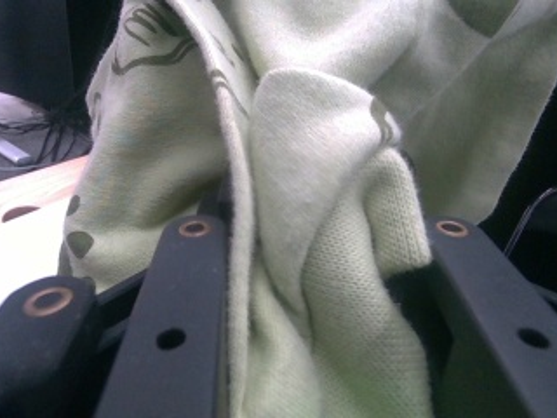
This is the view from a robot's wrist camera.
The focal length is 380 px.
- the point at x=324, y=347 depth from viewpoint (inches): 3
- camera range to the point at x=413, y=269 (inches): 3
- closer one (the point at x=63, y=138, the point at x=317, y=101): point at x=317, y=101
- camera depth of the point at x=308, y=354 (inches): 3
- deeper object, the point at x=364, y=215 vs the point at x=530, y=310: point at x=364, y=215
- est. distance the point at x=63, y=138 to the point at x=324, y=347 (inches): 81
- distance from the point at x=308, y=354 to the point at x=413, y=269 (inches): 1
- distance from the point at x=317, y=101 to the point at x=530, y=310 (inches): 2
